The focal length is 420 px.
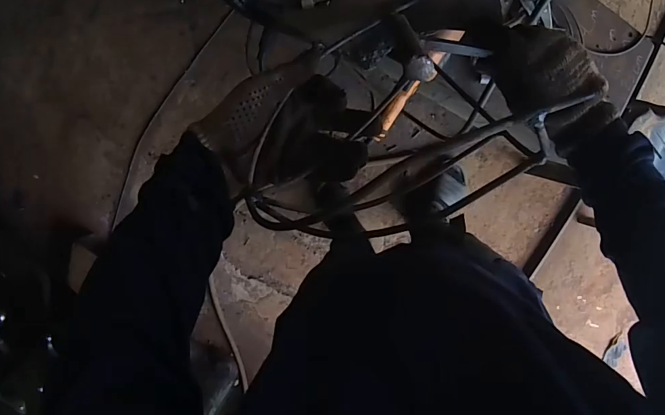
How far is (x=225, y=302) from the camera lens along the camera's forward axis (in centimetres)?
140.1

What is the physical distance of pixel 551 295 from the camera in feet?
4.118

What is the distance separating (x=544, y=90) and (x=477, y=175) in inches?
36.35

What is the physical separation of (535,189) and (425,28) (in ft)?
3.240

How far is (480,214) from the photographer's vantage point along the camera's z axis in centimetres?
122.0

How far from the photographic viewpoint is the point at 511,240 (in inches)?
48.10

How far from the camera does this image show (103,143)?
137.6 centimetres

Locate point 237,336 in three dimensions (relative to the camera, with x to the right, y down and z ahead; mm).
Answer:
(-354, 460, 1440)

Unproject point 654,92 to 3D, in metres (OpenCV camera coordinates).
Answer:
(1.083, -0.427, 1.076)

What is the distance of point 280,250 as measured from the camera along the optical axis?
53.31 inches

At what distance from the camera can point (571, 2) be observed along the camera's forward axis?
609mm

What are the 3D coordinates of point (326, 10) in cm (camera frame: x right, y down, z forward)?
(-1.1, -19.7, 38.3)

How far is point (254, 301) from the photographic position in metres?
1.403

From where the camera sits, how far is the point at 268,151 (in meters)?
0.366
